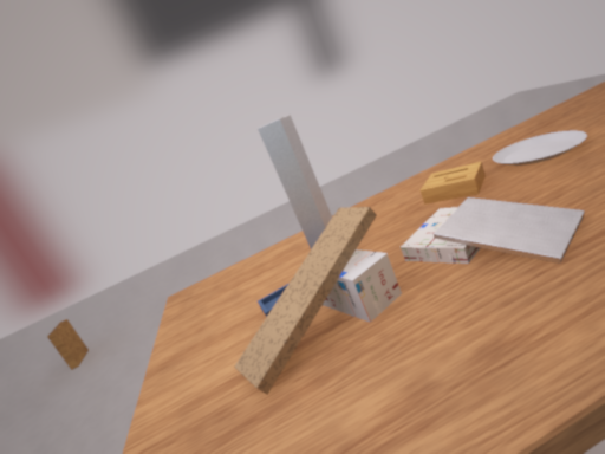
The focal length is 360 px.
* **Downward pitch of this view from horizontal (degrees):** 16°
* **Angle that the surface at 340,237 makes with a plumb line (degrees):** 67°
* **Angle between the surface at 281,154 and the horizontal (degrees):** 90°
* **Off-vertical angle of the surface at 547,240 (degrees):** 76°
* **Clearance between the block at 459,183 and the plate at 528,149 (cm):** 2.7cm
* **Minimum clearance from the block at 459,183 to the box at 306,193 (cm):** 15.5cm
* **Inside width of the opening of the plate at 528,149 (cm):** 13.3cm
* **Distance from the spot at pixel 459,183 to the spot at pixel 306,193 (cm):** 24.9cm
